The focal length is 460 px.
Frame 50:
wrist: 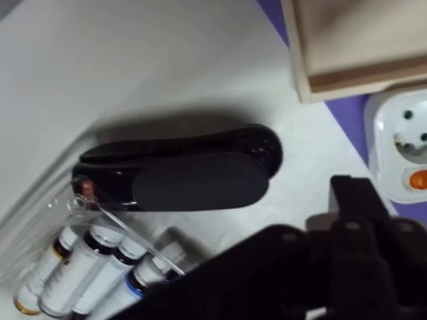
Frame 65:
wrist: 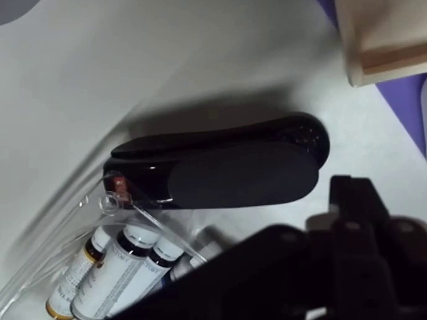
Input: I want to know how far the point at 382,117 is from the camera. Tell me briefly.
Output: Roughly 276 mm from the viewpoint.
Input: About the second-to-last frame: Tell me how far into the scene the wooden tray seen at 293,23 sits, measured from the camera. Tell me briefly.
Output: That's 277 mm.
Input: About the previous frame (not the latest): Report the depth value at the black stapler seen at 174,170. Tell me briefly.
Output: It's 276 mm away.
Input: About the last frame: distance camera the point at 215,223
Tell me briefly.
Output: It's roughly 317 mm from the lens.
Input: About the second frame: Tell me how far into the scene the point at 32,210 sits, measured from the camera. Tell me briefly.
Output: 338 mm or so.
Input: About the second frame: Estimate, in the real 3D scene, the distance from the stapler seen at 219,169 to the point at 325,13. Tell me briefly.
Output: My estimate is 113 mm.
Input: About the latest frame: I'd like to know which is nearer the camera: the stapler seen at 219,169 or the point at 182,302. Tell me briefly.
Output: The point at 182,302 is closer to the camera.
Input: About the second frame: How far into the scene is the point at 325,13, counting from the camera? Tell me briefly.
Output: Roughly 264 mm from the viewpoint.
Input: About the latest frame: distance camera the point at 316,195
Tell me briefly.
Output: 300 mm, roughly.
